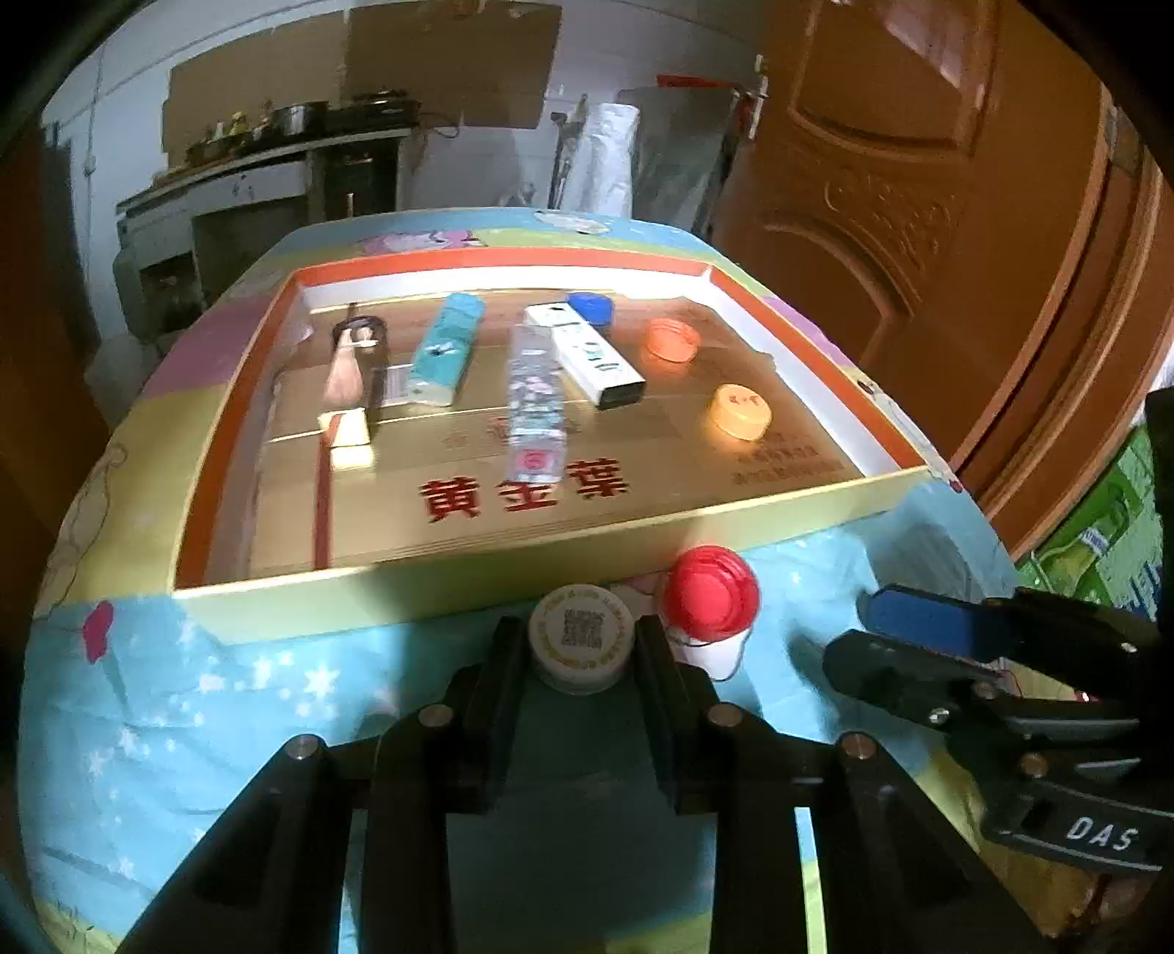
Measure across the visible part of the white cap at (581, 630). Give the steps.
True span ≈ 3.1 cm
Endpoints: (581, 584), (581, 694)
Span in the image = 694 - 584 = 110 px
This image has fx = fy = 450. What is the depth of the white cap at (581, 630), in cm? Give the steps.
Distance = focal length · true span / span in the image = 450 · 3.1 / 110 = 12.7 cm
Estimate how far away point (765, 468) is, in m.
0.194
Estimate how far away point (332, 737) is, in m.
0.096
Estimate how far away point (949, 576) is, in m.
0.174
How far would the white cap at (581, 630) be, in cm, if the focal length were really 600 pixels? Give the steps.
Distance = focal length · true span / span in the image = 600 · 3.1 / 110 = 16.9 cm
